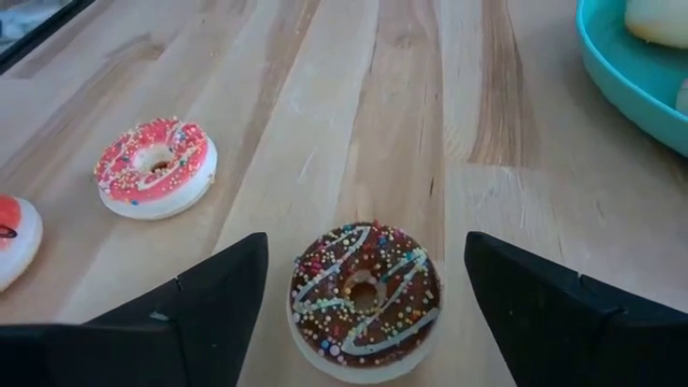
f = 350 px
Question: With a tolerance of 5 cm, is the gripper pointed at the pink donut at x=168, y=186? True or false?
Answer: false

Question: If I want the fingers aimed exactly at the brown donut at x=363, y=296, how do I shift them without going forward? Measure in cm. Reply in plain English.
Answer: The sideways and vertical offset from the gripper's axis to the brown donut at x=363, y=296 is 0.4 cm to the left and 1.6 cm down.

Question: Is the teal plate at x=636, y=69 left or right of the robot hand? Reply in plain English.
Answer: The lateral correction needed for the teal plate at x=636, y=69 is to the right.

Question: Tell me how much farther the gripper must advance to line up with the teal plate at x=636, y=69. Measure in cm. Reply in plain English.
Answer: Looking down the gripper's axis, the fingertips are behind the teal plate at x=636, y=69 by 9.4 cm.

Question: what's the forward distance to the pink donut at x=168, y=186 from the fingertips along the approach axis
Measure in cm. Reply in plain English.
Answer: Depth-wise, along the approach, the pink donut at x=168, y=186 lies in front of the fingers by 3.2 cm.

